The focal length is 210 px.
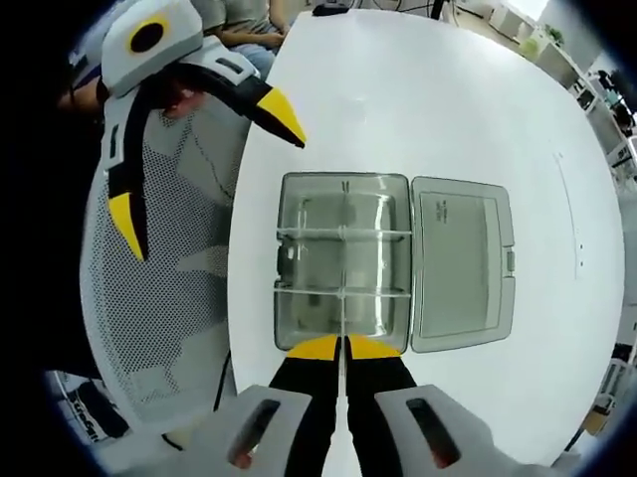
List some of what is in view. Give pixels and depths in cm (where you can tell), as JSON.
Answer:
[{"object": "thin clear divider", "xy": [342, 315]}, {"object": "clear plastic compartment box", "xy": [344, 260]}, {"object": "white table", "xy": [417, 110], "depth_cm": 24.1}, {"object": "grey mesh chair", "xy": [163, 298]}]

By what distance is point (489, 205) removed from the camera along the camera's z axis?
0.177 metres

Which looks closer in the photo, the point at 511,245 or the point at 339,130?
the point at 511,245

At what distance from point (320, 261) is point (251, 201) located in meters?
0.113

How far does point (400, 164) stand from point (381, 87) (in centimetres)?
14.4

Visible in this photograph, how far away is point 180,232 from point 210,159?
10.2 cm

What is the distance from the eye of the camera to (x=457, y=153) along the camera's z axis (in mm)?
228

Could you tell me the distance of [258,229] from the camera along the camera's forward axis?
0.757 ft

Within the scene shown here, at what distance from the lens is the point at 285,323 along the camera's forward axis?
173 millimetres

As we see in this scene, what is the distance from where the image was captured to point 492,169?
0.729ft

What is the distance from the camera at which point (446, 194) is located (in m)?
0.182

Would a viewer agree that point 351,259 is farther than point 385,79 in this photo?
No

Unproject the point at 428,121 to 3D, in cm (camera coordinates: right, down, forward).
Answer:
(13.1, -17.0, 23.8)

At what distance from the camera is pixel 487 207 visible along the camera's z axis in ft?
0.581

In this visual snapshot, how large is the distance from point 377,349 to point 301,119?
0.917 ft

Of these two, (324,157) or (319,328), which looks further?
(324,157)

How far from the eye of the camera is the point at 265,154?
0.245m

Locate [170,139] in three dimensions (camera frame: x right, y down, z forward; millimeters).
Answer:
(-193, -122, 168)
